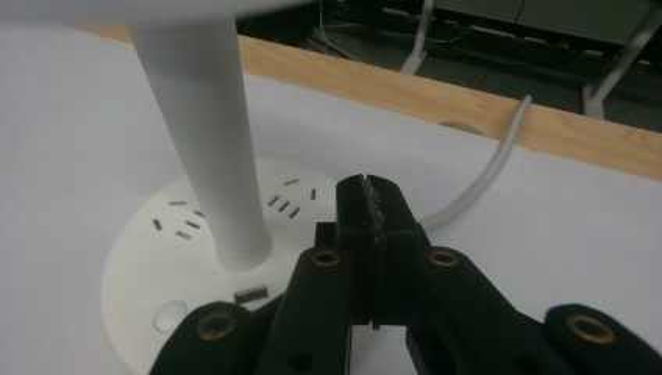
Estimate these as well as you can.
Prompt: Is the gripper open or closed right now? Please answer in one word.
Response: Closed

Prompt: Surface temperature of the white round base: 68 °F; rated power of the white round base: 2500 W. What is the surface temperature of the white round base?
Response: The surface temperature of the white round base is 68 °F.

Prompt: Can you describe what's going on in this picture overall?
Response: A black gripper reaches over a white tabletop toward a white object with a round base and an upright post. The base has slots like those of power outlets and a round button, and a pale cable runs across the table to its wooden edge. Beyond the edge, a dark floor, table legs and some wires can be seen.

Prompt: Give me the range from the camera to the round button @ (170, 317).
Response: 127mm.

